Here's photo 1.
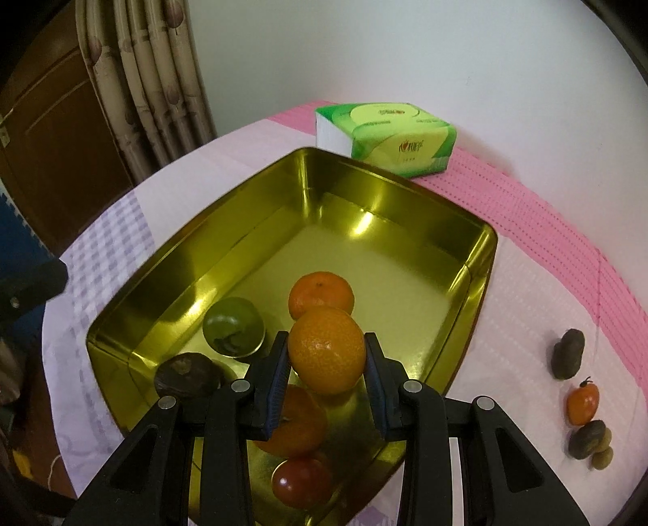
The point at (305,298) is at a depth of 13.9 cm.
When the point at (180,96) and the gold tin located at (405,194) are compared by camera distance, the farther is the point at (180,96).
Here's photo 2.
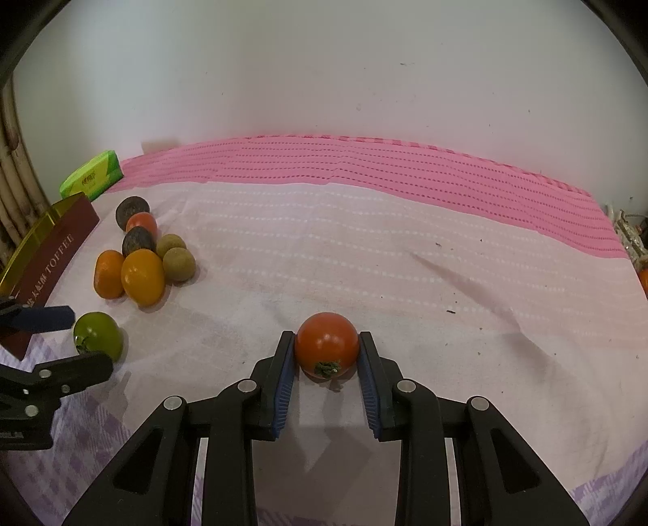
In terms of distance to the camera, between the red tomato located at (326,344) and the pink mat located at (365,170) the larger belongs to the pink mat.
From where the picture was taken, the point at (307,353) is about 10.3 cm away.
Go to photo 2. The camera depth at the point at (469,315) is 13.6 cm.
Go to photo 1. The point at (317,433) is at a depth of 10.1 cm.
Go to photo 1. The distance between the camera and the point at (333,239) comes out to 20.1 cm.
